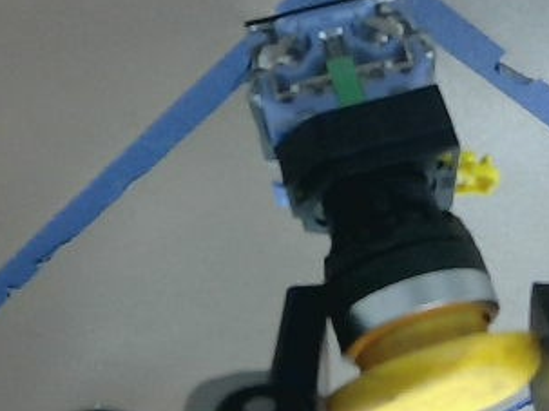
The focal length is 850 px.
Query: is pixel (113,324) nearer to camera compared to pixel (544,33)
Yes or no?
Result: no
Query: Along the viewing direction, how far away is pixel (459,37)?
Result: It's 0.210m away.
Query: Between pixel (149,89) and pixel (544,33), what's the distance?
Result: Around 0.102m.
